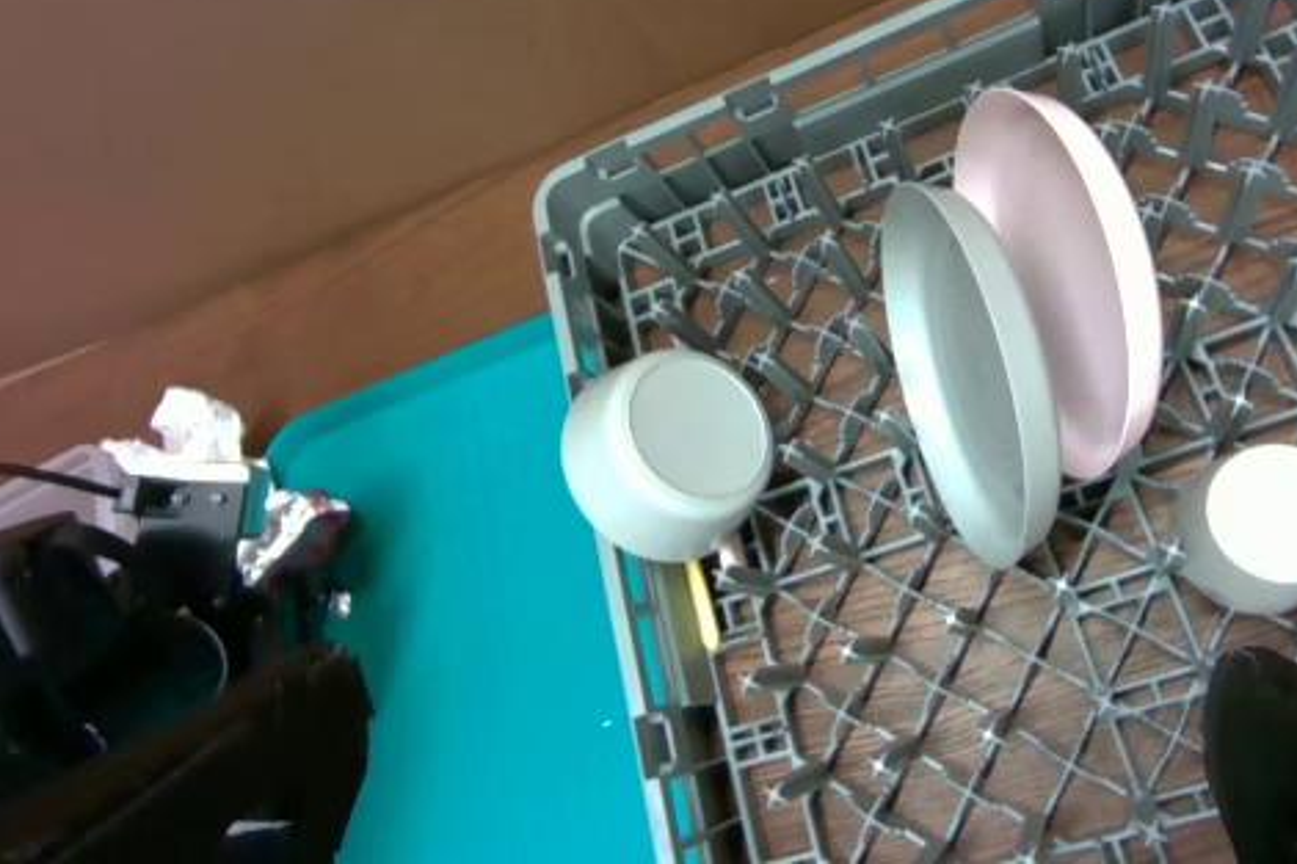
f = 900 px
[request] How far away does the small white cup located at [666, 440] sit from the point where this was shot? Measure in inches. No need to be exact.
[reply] 18 in
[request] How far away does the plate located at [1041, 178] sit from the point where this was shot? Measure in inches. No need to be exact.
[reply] 17 in
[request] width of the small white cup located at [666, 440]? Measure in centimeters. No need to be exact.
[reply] 11 cm
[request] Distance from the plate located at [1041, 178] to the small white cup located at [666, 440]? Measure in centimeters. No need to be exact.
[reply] 23 cm
